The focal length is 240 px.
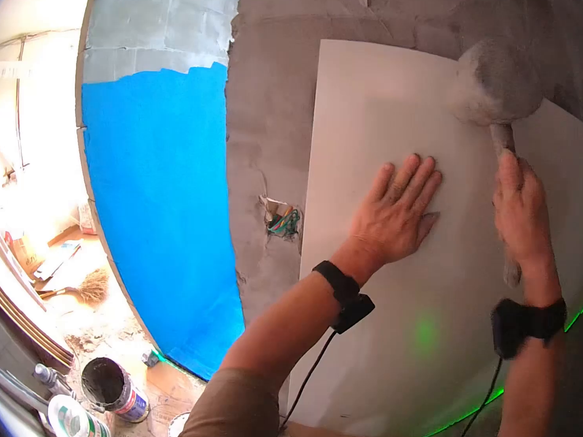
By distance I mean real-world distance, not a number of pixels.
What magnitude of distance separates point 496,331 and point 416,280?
0.205 m

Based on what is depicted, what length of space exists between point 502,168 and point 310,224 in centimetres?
29.4

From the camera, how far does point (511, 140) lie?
0.166 m

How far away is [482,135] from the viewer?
0.799 ft

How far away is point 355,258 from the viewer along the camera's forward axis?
332mm

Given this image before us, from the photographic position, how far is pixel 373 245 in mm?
328

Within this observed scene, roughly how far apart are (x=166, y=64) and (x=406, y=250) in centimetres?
115.8

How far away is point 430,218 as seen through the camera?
1.031 ft

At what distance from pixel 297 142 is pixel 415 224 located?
0.709 feet

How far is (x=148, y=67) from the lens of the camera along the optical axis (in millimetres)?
754

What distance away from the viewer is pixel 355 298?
0.315m

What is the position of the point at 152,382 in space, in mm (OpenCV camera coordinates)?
(-876, 1023, 1062)

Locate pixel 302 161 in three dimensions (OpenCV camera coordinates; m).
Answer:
(0.017, -0.091, 0.380)

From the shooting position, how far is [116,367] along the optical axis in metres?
0.889

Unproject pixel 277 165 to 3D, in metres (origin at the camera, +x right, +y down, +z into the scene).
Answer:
(-0.023, -0.087, 0.397)

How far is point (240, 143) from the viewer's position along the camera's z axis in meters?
0.401
